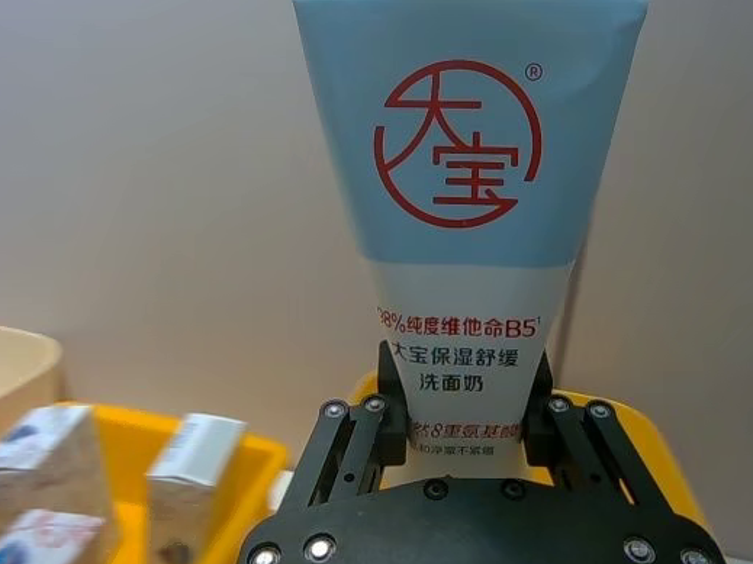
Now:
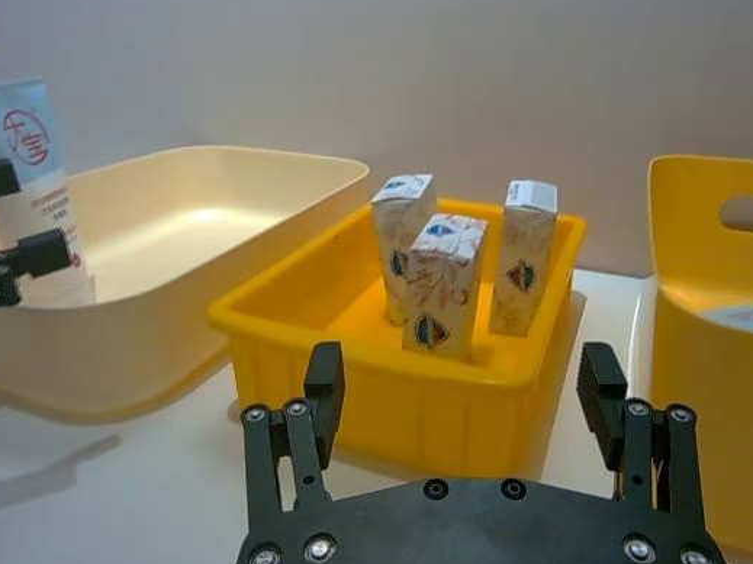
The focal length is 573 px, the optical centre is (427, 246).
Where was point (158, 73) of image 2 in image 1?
out of view
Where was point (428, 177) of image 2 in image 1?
[82, 410]
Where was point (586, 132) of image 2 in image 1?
[310, 330]
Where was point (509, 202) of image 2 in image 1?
[160, 467]
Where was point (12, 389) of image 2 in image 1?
out of view
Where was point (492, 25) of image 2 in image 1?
[203, 205]
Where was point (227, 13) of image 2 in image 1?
out of view
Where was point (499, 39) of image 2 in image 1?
[211, 222]
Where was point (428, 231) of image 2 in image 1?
out of view
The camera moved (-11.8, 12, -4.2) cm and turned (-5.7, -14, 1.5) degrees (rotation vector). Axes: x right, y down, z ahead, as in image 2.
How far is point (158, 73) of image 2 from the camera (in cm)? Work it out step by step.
In image 1: out of view, so can't triangulate
Depth ≈ 64.4 cm
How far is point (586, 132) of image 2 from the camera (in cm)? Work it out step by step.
In image 1: (310, 330)
Lens distortion: small
With the camera's turn undone = (310, 330) rotated by (5.7, 14, -1.5) degrees = (454, 272)
Disparity in y = 272 - 132 = 140 px
Pixels from centre = 272 - 246 = 26 px
Depth = (focal length · move down - pixels from centre · move ahead) / disparity = (573 · 12 - 26 · (-4.2)) / 140 = (6876 - (-109.2)) / 140 = 6985.2 / 140 = 49.9 cm
